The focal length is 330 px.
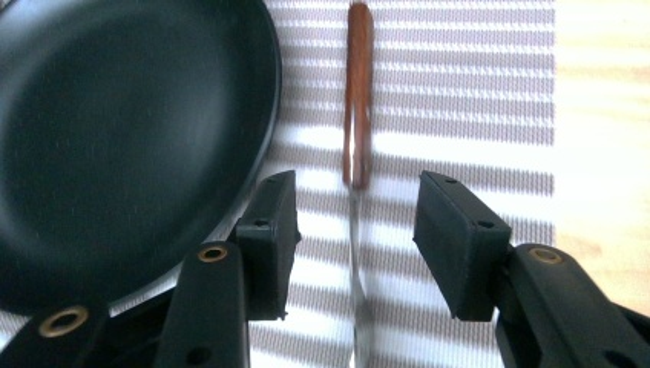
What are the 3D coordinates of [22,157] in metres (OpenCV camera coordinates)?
(-0.182, -0.016, 0.199)

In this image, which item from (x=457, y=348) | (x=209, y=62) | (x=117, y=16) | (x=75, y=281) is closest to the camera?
(x=457, y=348)

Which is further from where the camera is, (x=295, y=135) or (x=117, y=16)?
(x=117, y=16)

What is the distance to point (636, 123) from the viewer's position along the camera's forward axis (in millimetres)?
147

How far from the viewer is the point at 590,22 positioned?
0.161m

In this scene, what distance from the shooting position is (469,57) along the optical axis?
0.169 m

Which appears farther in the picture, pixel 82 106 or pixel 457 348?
pixel 82 106

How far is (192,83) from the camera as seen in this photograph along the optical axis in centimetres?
18.8

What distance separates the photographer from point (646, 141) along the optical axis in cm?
14.5

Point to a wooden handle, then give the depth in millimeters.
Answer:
(356, 92), 169 millimeters

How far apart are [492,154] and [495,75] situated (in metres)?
0.041

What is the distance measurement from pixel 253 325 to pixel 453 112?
142mm

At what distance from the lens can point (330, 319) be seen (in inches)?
6.03

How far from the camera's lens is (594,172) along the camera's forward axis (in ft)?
0.478

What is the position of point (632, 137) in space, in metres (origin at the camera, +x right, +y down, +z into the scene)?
(0.136, -0.020, 0.146)

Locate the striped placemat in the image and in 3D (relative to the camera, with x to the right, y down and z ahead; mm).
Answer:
(477, 85), at (76, -49, 165)

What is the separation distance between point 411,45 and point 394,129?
0.049 metres

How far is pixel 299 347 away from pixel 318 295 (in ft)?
0.081

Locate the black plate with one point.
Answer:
[131, 129]

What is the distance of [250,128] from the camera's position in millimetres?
162
